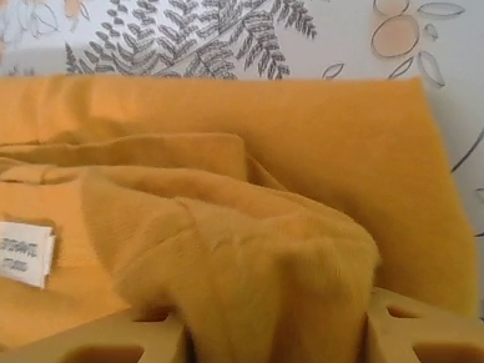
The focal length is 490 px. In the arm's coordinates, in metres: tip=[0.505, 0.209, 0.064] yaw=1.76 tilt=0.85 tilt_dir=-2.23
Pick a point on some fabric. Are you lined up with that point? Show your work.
Fabric: at (146, 156)
Spot straight below the gripper: (277, 315)
Gap right in the picture ≈ -0.060 m
Gap up in the picture ≈ 0.035 m
Picture right, in the arm's axes = (cos(yaw), sin(yaw)) = (cos(1.76), sin(1.76)) = (-0.188, 0.982)
Picture up, in the arm's axes = (-sin(yaw), cos(yaw)) = (-0.982, -0.188)
Move = gap right · picture right + gap up · picture up = -0.060 · (-0.188, 0.982) + 0.035 · (-0.982, -0.188) = (-0.023, -0.066) m
Target = tip + move = (0.505, 0.209) + (-0.023, -0.066) = (0.482, 0.143) m
Length of the move = √((-0.023)² + (-0.066)²) = 0.070 m
Lined up (within 0.02 m)? 0.070 ≥ 0.02, so no
